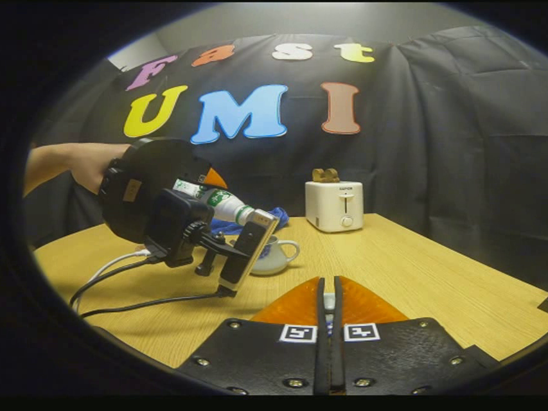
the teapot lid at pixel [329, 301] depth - 3.8 in
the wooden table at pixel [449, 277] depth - 7.6 in
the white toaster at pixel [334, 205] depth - 19.9 in
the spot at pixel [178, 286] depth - 10.8 in
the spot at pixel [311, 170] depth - 27.3 in
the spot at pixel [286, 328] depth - 2.6 in
